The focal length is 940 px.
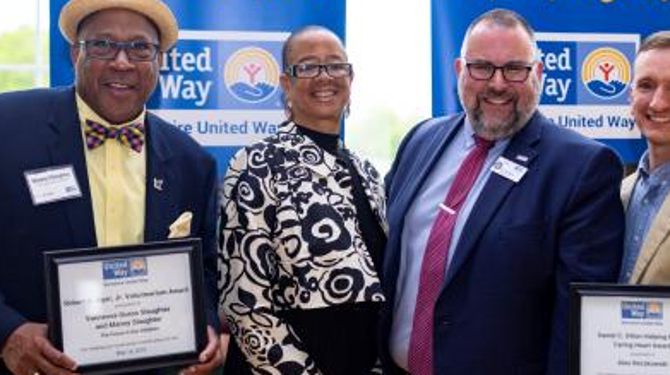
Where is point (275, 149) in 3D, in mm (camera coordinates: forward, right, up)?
(2425, -154, 97)

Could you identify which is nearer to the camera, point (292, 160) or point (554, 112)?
point (292, 160)

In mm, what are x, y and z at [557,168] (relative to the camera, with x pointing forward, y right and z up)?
(2303, 552, 47)

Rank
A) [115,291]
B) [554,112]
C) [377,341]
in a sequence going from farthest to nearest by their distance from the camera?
[554,112] > [377,341] > [115,291]

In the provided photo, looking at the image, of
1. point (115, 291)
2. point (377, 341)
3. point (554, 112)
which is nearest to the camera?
point (115, 291)

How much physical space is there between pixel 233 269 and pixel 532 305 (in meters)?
0.75

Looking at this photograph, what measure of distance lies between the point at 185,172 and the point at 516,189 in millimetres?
855

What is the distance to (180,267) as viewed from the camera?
2.14 meters

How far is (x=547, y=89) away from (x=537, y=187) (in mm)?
1572

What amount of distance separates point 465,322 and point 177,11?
1954 millimetres

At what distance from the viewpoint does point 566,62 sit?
3.78 metres

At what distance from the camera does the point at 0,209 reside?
221 centimetres

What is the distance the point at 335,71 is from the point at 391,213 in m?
0.42

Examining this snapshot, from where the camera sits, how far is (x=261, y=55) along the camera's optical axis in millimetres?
3696

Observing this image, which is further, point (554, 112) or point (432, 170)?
point (554, 112)

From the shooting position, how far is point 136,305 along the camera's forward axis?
2.10 metres

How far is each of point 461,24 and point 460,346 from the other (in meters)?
1.85

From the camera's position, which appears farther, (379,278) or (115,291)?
(379,278)

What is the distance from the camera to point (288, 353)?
2.30m

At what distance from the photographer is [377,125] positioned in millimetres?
5265

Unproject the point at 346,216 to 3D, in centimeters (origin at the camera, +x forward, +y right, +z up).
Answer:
(238, 3, -7)

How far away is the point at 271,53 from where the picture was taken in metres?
3.70

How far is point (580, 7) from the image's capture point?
12.4 ft
